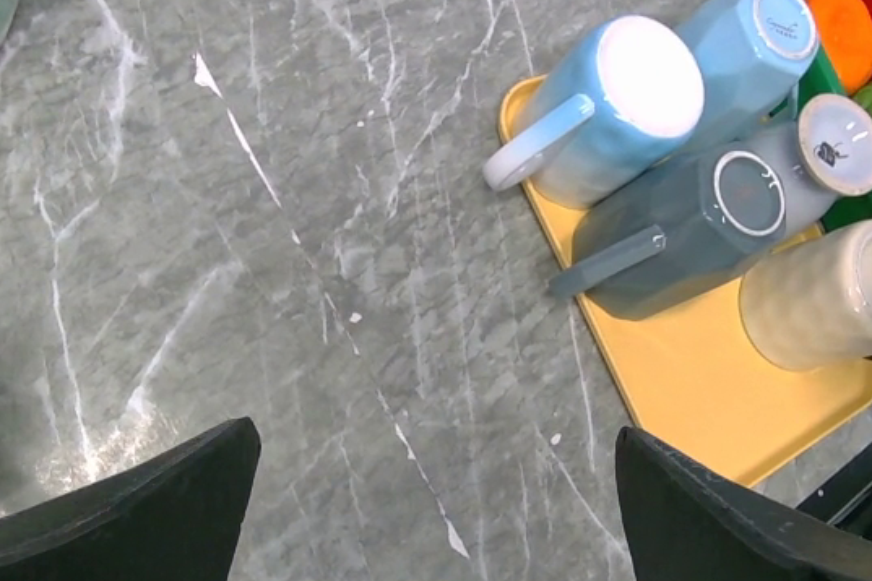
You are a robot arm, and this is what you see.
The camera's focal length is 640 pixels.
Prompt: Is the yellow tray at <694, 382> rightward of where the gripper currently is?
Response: Yes

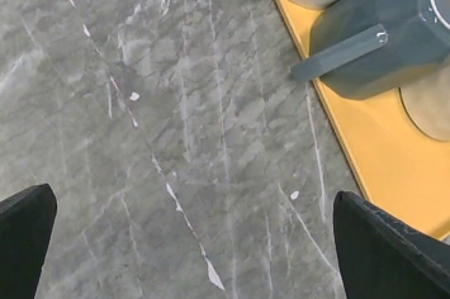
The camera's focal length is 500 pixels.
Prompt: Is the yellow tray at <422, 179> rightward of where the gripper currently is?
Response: Yes

